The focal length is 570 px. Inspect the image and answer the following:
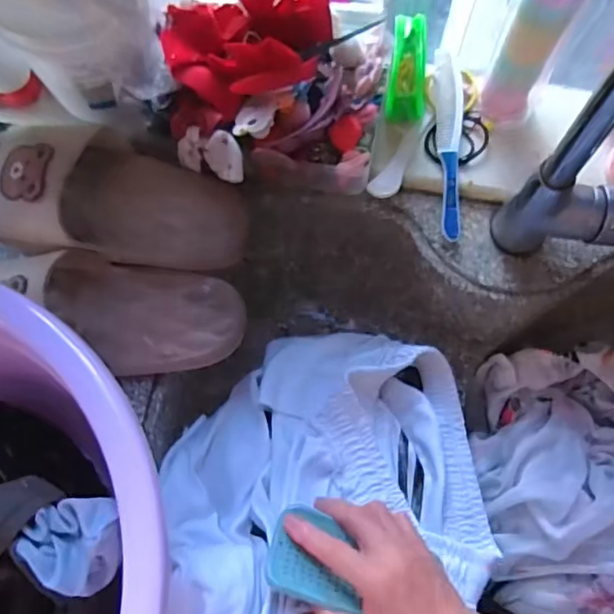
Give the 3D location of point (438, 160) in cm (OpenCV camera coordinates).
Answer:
(12.3, -13.6, 53.1)

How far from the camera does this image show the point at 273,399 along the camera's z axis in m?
0.54

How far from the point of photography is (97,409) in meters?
0.34

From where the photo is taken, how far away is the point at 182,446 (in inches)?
20.51

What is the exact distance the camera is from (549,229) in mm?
472

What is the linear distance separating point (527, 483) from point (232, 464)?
0.923 ft

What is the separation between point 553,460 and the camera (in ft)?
1.74

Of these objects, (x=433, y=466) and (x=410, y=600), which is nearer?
(x=410, y=600)

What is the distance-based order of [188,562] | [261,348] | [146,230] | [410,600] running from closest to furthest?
[410,600] < [188,562] < [146,230] < [261,348]

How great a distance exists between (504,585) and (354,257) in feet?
1.20

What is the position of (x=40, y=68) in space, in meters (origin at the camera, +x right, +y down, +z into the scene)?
(-0.230, -0.206, 0.506)

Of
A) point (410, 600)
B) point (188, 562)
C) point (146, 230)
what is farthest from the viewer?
point (146, 230)

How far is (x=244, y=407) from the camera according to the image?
0.54 meters

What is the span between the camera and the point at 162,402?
1.651 feet

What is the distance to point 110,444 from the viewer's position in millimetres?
328

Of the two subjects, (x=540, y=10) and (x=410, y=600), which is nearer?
(x=410, y=600)

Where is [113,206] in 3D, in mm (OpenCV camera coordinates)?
(-170, -87, 506)

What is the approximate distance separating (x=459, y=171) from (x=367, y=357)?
198 mm

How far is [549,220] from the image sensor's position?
0.46 metres

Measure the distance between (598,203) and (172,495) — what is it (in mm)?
434

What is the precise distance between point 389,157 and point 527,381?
0.916 ft

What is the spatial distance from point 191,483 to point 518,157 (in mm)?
423

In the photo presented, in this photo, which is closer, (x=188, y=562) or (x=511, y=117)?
(x=188, y=562)
